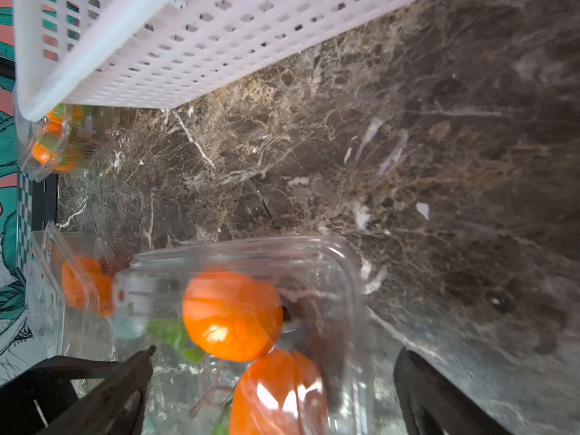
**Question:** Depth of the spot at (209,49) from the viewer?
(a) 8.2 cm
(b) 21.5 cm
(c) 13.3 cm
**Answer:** (c) 13.3 cm

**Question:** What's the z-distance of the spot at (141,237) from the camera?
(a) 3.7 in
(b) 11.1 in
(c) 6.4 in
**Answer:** (b) 11.1 in

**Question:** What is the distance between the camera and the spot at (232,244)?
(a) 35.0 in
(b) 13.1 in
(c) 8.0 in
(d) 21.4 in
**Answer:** (c) 8.0 in

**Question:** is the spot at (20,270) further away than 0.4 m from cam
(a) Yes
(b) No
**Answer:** (a) Yes

